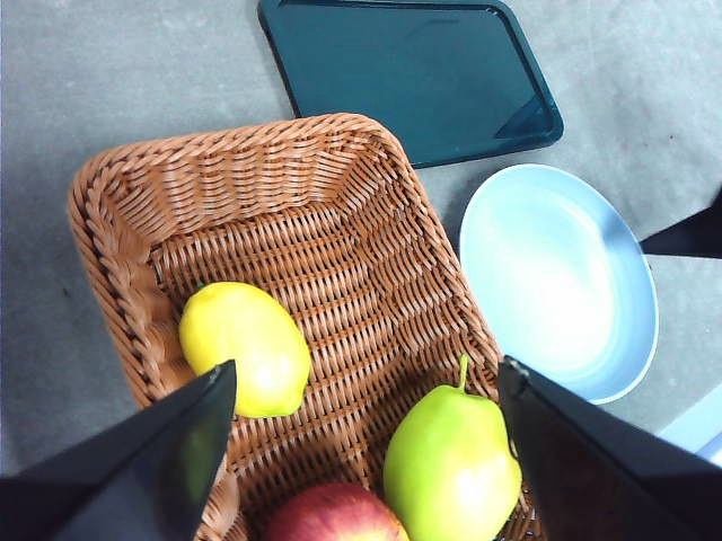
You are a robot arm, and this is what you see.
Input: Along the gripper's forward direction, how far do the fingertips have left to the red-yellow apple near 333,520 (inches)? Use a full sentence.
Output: For the fingertips to be even with the red-yellow apple near 333,520, the arm must advance 2.6 inches.
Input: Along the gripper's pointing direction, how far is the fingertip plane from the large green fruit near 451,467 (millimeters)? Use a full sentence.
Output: Counting only the direction the gripper points, the large green fruit near 451,467 is ahead of the jaw tips by 98 millimeters.
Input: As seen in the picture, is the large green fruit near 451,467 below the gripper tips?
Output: Yes.
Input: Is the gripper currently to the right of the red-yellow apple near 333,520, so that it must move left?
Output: Yes.
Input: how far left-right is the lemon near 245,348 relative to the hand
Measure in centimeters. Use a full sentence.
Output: The lateral shift required before the jaws line up with the lemon near 245,348 is 6.1 centimeters to the left.
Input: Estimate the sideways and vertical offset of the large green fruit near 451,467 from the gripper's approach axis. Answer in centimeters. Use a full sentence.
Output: The gripper should go 4.3 centimeters to the right and 11.6 centimeters down.
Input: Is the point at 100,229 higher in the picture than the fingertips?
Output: Yes.
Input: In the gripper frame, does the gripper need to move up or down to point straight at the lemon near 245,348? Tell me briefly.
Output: It's down.
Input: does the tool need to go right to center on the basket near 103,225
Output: No.
